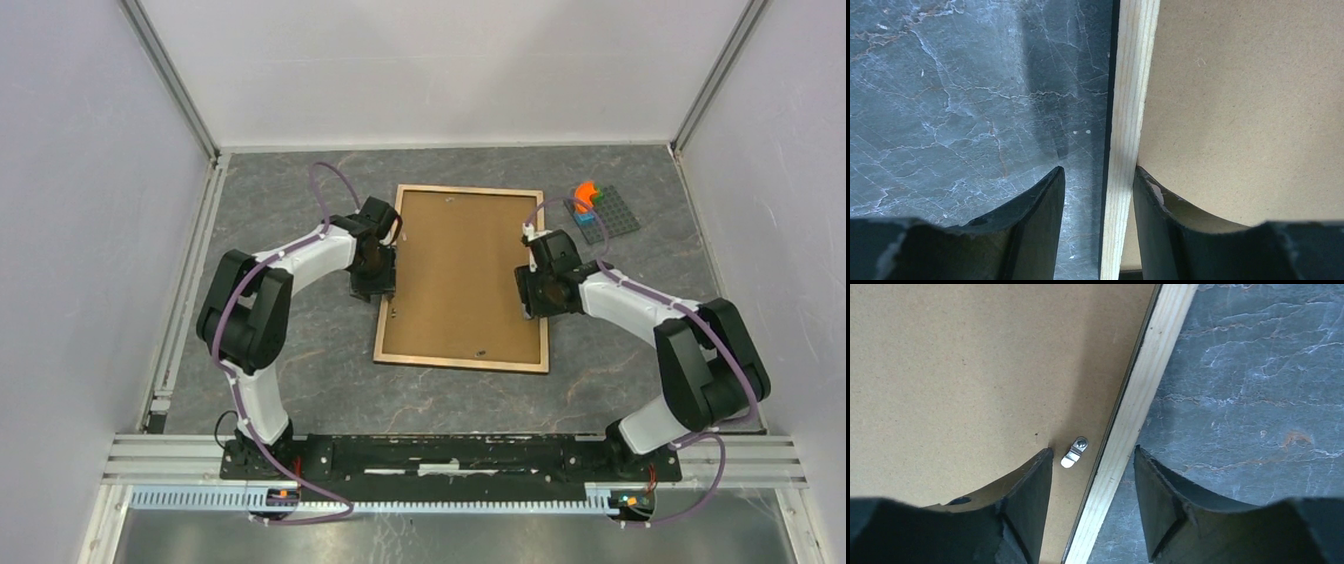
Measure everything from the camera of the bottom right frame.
gripper lateral delta to the small metal retaining clip seen at <1074, 452> ... 1.1 cm left
measured depth of the small metal retaining clip seen at <1074, 452> ... 15.4 cm
